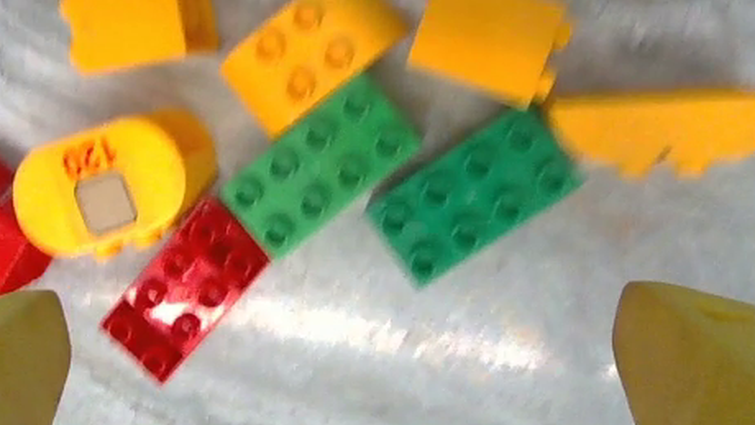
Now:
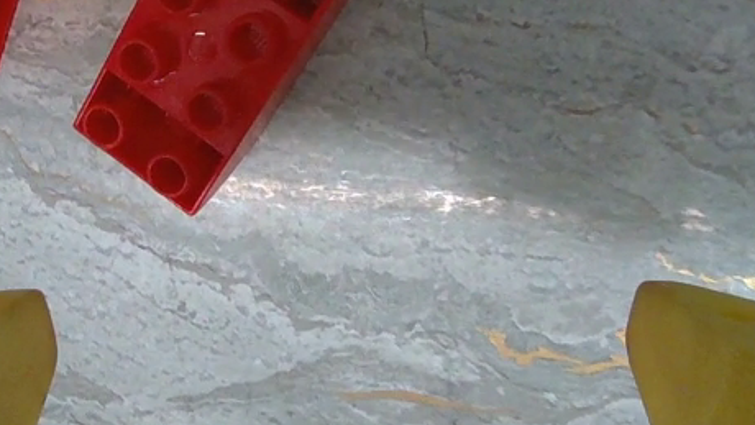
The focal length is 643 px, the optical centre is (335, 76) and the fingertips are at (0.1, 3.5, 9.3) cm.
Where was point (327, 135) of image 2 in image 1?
[244, 342]
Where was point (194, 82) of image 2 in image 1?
[176, 312]
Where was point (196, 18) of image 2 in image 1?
[181, 279]
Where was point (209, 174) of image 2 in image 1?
[174, 364]
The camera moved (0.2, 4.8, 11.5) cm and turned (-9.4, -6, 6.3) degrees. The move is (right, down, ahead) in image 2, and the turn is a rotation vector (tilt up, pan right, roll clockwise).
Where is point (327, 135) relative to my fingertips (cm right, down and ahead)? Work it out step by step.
Match in image 1: (244, 342)
Lens distortion: small
With the camera's turn undone = (244, 342) rotated by (9.4, 6, -6.3) degrees = (337, 228)
Disparity in y = 228 - 135 = 93 px
Pixels from centre = 228 - 76 = 152 px
Depth = (focal length × move down - pixels from centre × move ahead) / disparity = (643 × 4.8 - 152 × 11.5) / 93 = (3086.4 - 1748) / 93 = 1338.4 / 93 = 14.4 cm
Right of the camera = (x - centre x) × depth / focal length = (327 - 335) × 14.4 / 643 = -0.2 cm
Down from the camera = (y - centre y) × depth / focal length = (135 - 76) × 14.4 / 643 = 1.3 cm
From the fingertips = (right, down, depth) - fingertips = (-0.2, 1.3, 14.4) - (0.1, 3.5, 9.3) = (-0.3, -2.2, 5.1) cm
Would closing now pinch that exact spot? no
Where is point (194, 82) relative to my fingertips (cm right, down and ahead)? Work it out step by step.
Match in image 1: (176, 312)
Lens distortion: small
With the camera's turn undone = (176, 312) rotated by (9.4, 6, -6.3) degrees = (271, 206)
Disparity in y = 206 - 82 = 124 px
Pixels from centre = 206 - 76 = 130 px
Depth = (focal length × move down - pixels from centre × move ahead) / disparity = (643 × 4.8 - 130 × 11.5) / 124 = (3086.4 - 1495) / 124 = 1591.4 / 124 = 12.8 cm
Right of the camera = (x - centre x) × depth / focal length = (194 - 335) × 12.8 / 643 = -2.8 cm
Down from the camera = (y - centre y) × depth / focal length = (82 - 76) × 12.8 / 643 = 0.1 cm
From the fingertips = (right, down, depth) - fingertips = (-2.8, 0.1, 12.8) - (0.1, 3.5, 9.3) = (-2.9, -3.4, 3.5) cm
Would closing now pinch that exact spot? no
